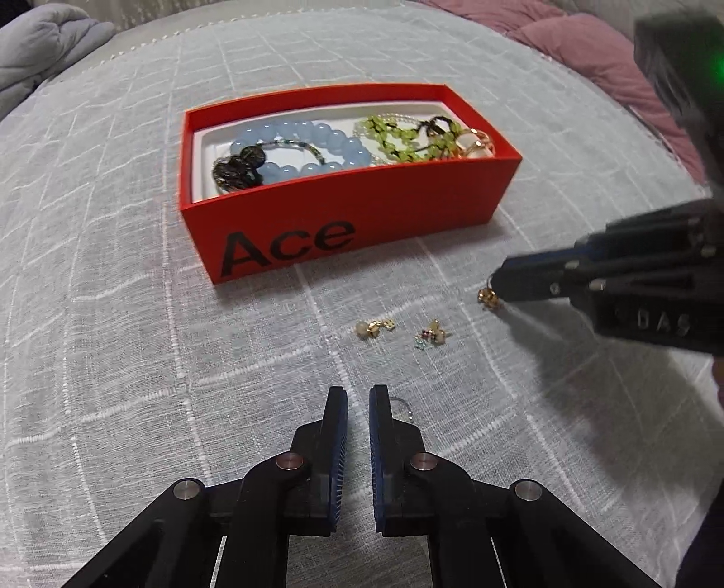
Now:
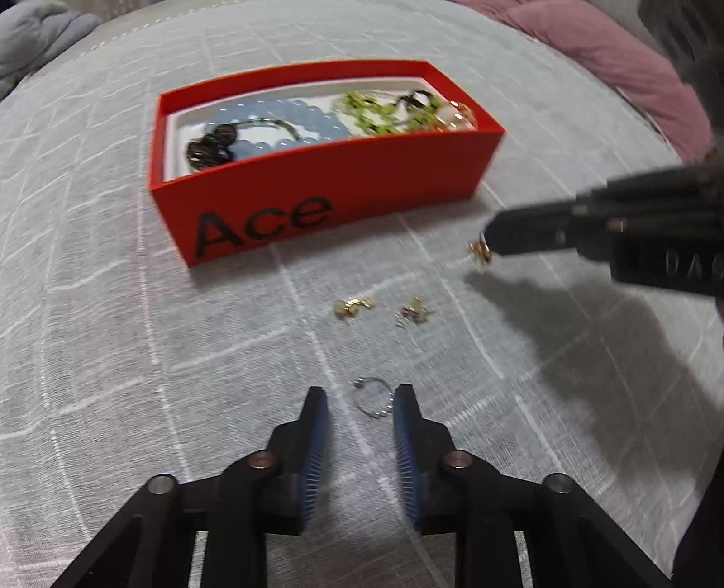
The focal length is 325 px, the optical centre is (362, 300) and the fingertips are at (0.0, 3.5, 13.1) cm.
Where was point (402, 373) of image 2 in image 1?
[421, 393]
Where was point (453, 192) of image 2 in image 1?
[471, 218]
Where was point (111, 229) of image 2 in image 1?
[135, 242]
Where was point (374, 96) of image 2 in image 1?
[396, 120]
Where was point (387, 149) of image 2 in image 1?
[408, 176]
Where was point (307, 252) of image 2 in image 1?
[330, 273]
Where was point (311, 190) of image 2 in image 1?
[335, 215]
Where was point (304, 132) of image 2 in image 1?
[329, 156]
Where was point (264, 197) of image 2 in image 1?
[290, 220]
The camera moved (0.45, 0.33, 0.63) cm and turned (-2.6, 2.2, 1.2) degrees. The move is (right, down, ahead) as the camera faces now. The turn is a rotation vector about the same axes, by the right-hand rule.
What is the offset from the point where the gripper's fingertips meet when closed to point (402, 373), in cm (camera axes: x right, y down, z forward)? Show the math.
In image 1: (421, 393)
Lens distortion: small
Corrected for the turn = (421, 393) rotated by (2.6, -2.2, -1.2) degrees = (409, 376)
Shift in x = 409 − 402 = 7 px, too small to triangulate
Depth by eye ≈ 13.7 cm
Right of the camera = (x − centre x) × depth / focal length = (402 − 362) × 13.7 / 325 = 1.7 cm
Down from the camera = (y − centre y) × depth / focal length = (373 − 300) × 13.7 / 325 = 3.1 cm
Offset = (right, down, depth) − fingertips = (1.7, 3.1, 13.7) − (0.0, 3.5, 13.1) = (1.7, -0.4, 0.6) cm
Would closing now pinch that exact spot? maybe
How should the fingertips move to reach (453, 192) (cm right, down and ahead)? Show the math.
In image 1: (471, 218)
Lens distortion: small
Corrected for the turn = (471, 218) rotated by (2.6, -2.2, -1.2) degrees = (457, 201)
Shift in y = 201 − 192 = 9 px, too small to triangulate
Depth by eye ≈ 18.3 cm
Right of the camera ≈ 5.5 cm
Down from the camera ≈ -6.5 cm
Offset = (right, down, depth) − fingertips = (5.5, -6.5, 18.3) − (0.0, 3.5, 13.1) = (5.5, -10.0, 5.2) cm
Would closing now pinch that exact spot? no
